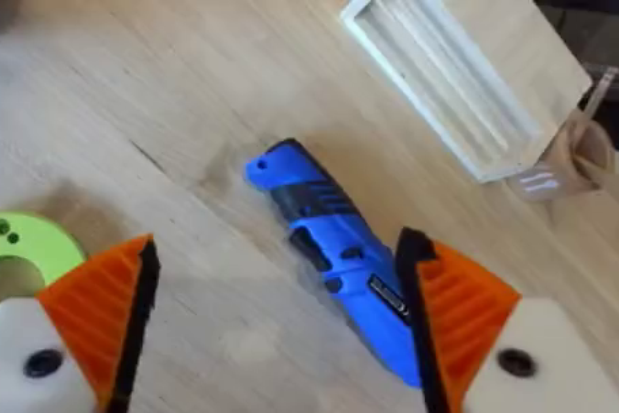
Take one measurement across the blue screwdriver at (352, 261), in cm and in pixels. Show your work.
True size ≈ 5.0 cm
Opposite edges: (323, 283), (381, 241)
Size in the image = √((381 - 323)² + (283 - 241)²) = 72 px
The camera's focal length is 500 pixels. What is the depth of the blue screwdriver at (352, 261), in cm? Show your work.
Depth = focal length × true size / size in the image = 500 × 5.0 / 72 = 34.7 cm
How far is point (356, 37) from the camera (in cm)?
42.2
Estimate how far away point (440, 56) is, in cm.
40.5
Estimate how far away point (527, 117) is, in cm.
41.2
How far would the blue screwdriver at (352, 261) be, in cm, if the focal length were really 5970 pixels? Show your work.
Depth = focal length × true size / size in the image = 5970 × 5.0 / 72 = 414.6 cm
